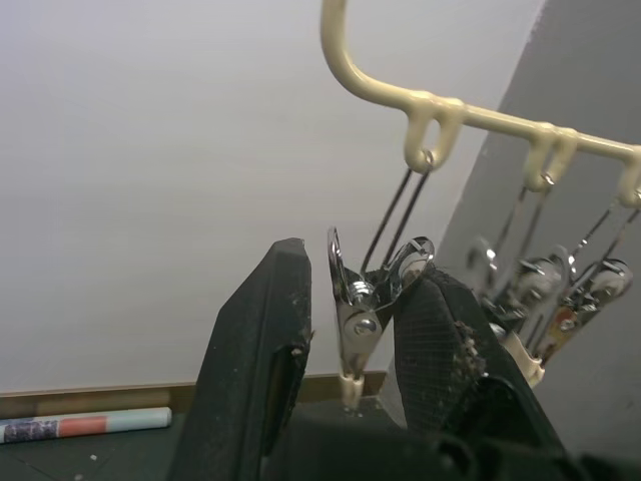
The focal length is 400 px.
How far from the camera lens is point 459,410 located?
0.066 metres

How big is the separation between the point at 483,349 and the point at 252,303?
0.041m

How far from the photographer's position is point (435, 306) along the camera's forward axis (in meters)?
0.078

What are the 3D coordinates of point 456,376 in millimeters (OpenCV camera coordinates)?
(23, 23, 67)

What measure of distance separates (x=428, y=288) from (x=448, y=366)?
0.70 inches

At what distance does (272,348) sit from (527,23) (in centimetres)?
103.5

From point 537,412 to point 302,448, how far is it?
40 millimetres

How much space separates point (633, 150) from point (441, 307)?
0.604ft

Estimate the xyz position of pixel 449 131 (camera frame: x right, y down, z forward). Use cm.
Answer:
(5.1, -4.3, 15.4)

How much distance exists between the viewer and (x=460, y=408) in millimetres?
65

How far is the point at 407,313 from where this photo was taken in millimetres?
87

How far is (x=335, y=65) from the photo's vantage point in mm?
144

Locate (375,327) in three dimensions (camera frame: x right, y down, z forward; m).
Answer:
(0.014, 0.021, 0.096)

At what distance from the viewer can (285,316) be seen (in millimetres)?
69

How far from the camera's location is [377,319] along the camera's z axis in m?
0.094

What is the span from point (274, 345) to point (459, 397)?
3.2cm

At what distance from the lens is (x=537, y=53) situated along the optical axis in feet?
2.652

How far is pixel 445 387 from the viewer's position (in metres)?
0.069
